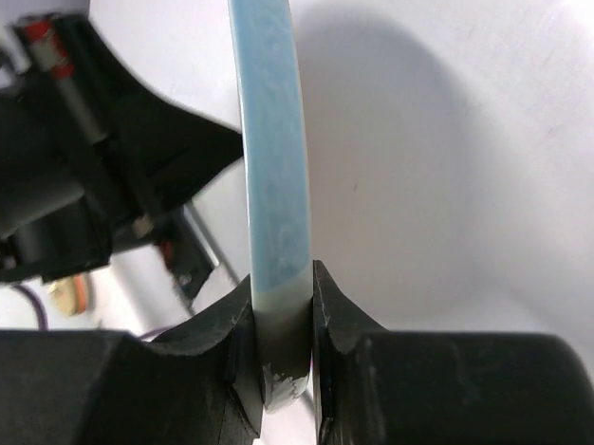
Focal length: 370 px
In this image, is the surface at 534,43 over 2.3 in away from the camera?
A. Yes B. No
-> A. Yes
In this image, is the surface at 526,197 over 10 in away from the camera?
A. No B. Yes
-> A. No
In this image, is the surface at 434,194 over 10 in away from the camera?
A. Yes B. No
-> B. No
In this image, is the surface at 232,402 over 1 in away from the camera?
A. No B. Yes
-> B. Yes
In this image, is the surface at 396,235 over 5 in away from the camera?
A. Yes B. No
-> A. Yes
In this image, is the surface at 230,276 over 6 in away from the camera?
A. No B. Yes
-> B. Yes
